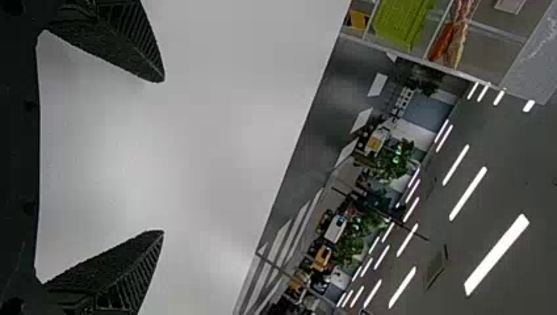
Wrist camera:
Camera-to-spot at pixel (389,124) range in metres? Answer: 9.44 m.
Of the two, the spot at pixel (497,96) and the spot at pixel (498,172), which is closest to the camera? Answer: The spot at pixel (498,172).
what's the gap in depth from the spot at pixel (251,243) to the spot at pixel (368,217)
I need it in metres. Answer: 7.68 m.
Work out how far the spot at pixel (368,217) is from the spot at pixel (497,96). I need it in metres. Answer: 4.45 m.
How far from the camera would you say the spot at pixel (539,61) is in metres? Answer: 1.21 m.
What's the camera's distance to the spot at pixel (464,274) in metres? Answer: 3.98 m.
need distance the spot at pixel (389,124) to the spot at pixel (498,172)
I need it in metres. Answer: 4.96 m.
